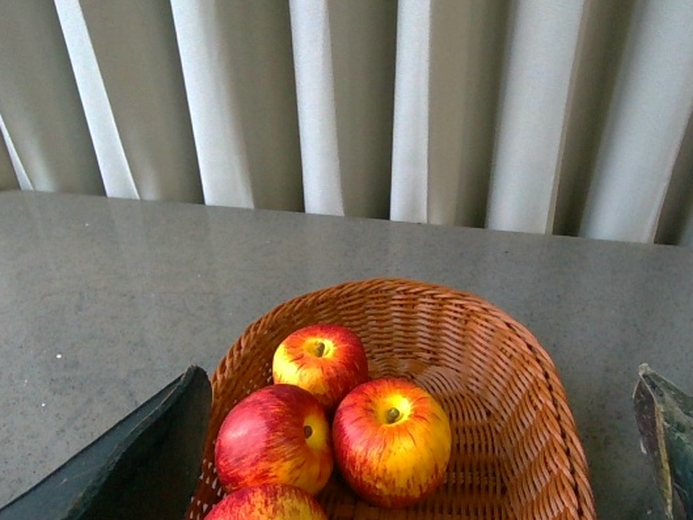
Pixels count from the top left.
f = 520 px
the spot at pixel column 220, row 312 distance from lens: 21.3 inches.
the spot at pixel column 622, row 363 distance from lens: 17.9 inches.
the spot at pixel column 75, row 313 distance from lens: 21.6 inches.
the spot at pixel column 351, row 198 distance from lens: 28.3 inches.
